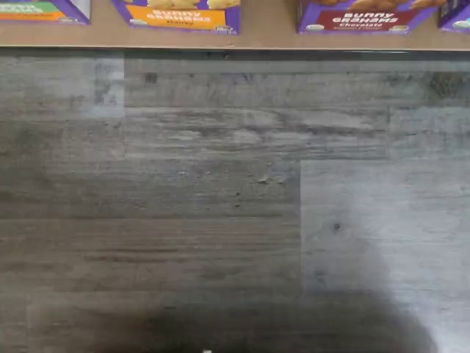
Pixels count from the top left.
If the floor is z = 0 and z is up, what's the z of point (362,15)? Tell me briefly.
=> It's 5.4 inches up.
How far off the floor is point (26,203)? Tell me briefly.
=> Its height is 0.0 inches.
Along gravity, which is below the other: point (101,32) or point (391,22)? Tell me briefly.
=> It's point (101,32).
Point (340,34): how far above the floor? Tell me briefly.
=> Its height is 2.9 inches.
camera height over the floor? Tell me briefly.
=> It's 24.6 inches up.
